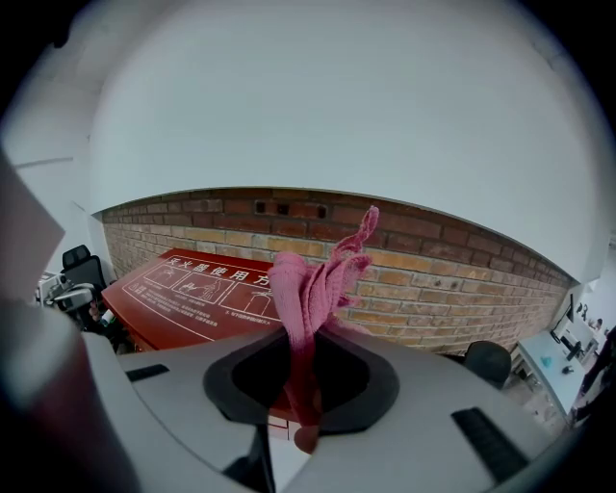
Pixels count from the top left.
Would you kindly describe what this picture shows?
A wide-angle wrist or gripper view shows a pink cloth in front of the gripper, with a red box bearing white printed instructions, a brick and white wall, and office furniture in the background.
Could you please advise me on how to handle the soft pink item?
Pinch a fold of the fabric gently but firmly, and lift it slowly so it doesn't slip or snag.
I want to know how far the cloth at column 308, row 289 is from the camera. I need it in m. No need to be exact.
approx. 0.10 m
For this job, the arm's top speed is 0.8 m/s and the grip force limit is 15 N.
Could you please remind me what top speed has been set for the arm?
The arm's top speed is set to 0.8 m/s.
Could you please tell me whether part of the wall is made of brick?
Yes, it is.
